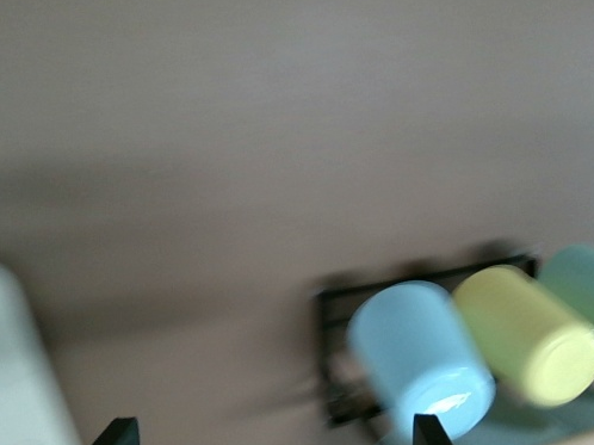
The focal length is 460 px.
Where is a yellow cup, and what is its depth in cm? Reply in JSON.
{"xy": [538, 346], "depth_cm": 28.5}
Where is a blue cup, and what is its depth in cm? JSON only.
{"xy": [408, 339], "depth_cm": 28.8}
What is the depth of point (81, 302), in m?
0.346
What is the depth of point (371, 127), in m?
0.381
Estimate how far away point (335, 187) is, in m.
0.385
